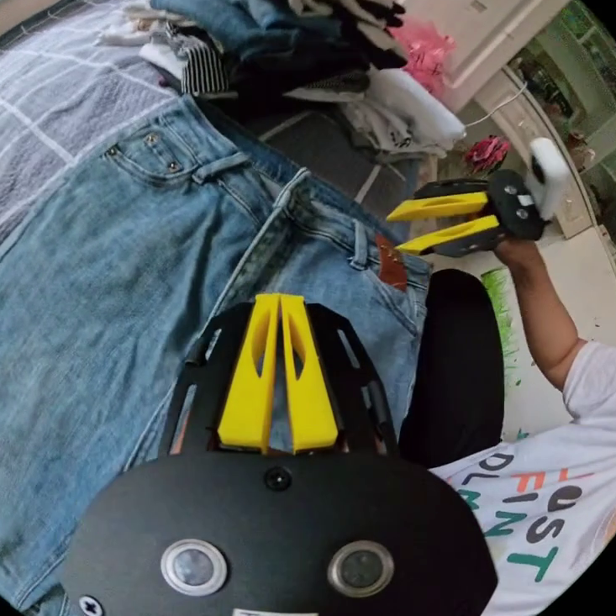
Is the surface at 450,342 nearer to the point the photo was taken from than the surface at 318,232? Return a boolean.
False
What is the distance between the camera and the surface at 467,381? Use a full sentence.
The range from the camera to the surface at 467,381 is 27.5 centimetres.
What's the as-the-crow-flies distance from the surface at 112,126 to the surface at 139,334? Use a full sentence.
The distance from the surface at 112,126 to the surface at 139,334 is 29.4 centimetres.
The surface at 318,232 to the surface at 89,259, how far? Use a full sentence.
Taking depth into account, the surface at 318,232 and the surface at 89,259 are 23.5 centimetres apart.
